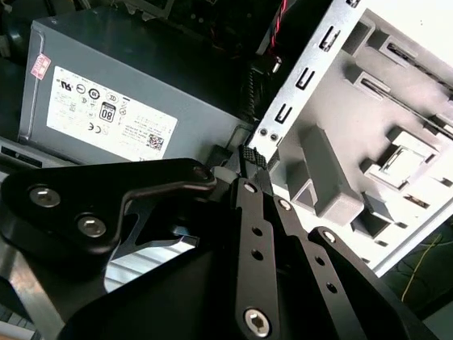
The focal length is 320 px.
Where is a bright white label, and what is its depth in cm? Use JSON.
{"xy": [88, 111], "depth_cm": 20.2}
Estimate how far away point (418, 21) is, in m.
0.305
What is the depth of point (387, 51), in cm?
29.3
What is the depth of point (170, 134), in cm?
20.8
